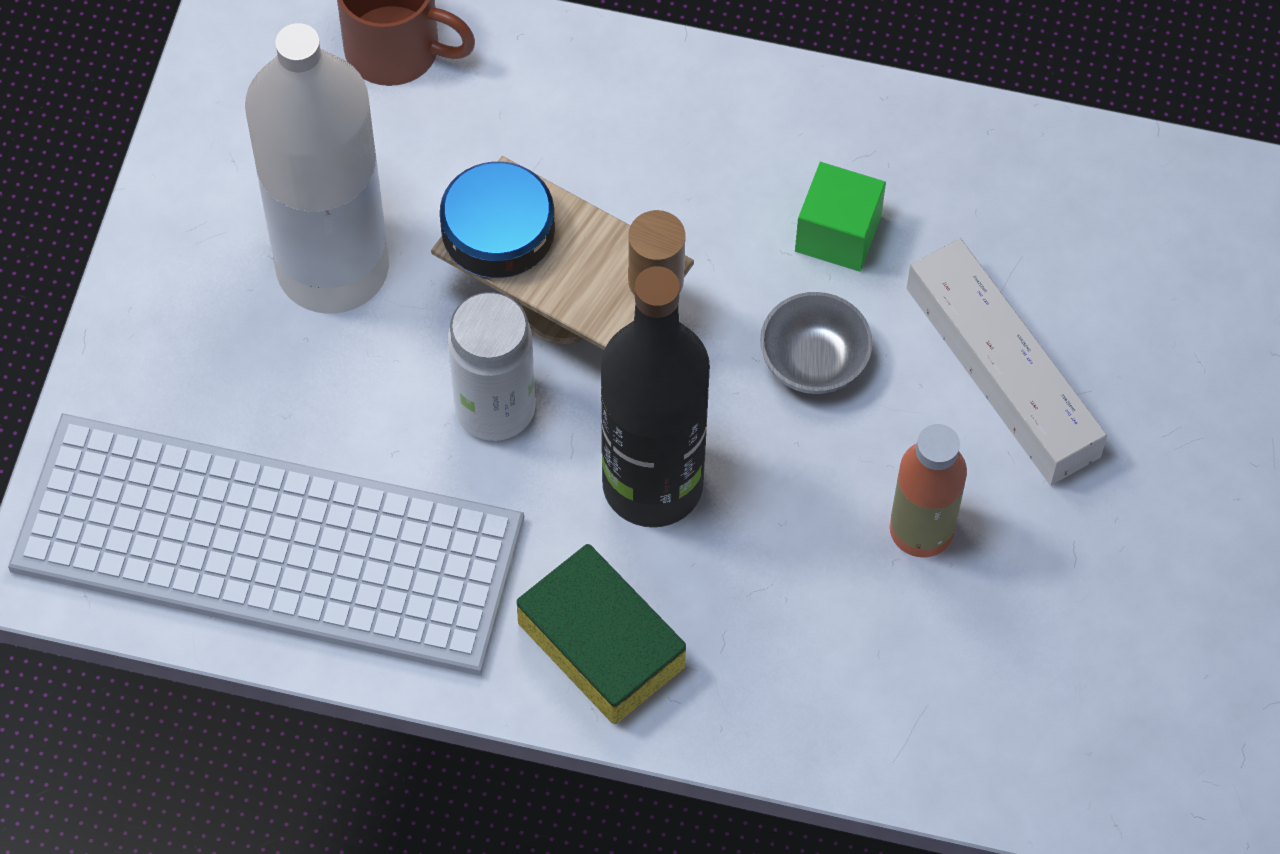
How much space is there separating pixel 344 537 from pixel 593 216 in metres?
0.305

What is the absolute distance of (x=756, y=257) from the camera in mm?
2552

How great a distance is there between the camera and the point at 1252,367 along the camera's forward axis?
8.239 ft

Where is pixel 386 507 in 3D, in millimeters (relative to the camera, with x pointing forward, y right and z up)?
(2435, -188, -60)

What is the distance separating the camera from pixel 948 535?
2420mm

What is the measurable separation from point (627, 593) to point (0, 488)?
1.054 metres

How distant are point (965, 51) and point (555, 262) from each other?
1121 mm

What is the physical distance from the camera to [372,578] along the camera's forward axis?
7.905 ft

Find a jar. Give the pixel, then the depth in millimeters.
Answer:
(492,366), 2371 millimeters

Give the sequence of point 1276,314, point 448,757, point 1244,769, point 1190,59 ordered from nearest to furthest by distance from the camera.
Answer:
1. point 1244,769
2. point 1276,314
3. point 448,757
4. point 1190,59

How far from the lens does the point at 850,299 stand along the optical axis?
2.536 m

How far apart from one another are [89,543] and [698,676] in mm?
458

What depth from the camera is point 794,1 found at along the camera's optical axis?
3.492 metres

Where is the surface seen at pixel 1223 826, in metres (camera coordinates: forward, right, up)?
(2.345, 0.416, -0.285)

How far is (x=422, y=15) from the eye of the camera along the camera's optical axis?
2.557 metres

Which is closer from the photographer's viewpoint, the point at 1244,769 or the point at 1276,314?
the point at 1244,769

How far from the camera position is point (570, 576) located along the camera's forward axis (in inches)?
93.90

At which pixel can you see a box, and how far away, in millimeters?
(1006,361), 2468 millimeters

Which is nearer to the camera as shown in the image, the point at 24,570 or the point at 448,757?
the point at 24,570
